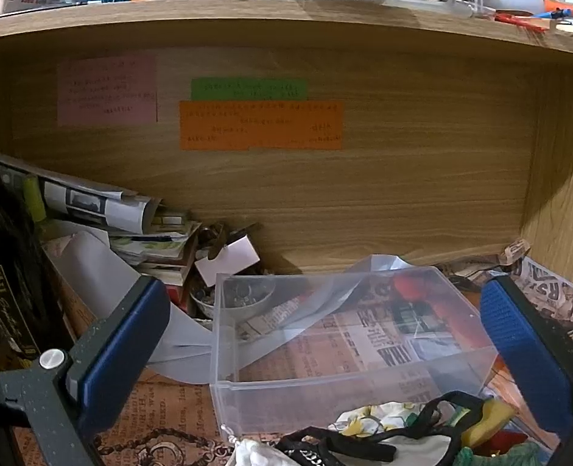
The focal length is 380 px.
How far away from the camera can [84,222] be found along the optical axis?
349 mm

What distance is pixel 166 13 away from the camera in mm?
204

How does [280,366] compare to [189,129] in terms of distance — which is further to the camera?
[189,129]

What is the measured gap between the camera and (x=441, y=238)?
54.1cm

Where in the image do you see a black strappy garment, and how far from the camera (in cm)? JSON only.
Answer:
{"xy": [374, 456], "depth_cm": 22.4}

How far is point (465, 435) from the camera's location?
0.705 feet

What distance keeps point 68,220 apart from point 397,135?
0.42m

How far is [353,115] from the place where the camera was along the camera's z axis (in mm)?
457

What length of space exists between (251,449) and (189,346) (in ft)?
0.67

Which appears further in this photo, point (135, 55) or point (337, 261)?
point (337, 261)

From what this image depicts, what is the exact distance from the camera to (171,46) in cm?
39.1

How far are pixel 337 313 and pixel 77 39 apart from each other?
1.388 feet

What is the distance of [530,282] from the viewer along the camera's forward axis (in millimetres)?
508

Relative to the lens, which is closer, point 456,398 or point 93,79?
point 456,398

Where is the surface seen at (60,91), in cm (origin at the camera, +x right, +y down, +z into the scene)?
(-30.6, -17.1, 40.4)

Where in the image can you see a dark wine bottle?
(3, 243)

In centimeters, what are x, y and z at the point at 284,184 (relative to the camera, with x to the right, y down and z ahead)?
(-0.3, -6.3, 48.5)

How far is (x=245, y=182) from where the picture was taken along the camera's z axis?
0.48 metres

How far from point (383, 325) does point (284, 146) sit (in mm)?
258

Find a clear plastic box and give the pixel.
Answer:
[344,346]
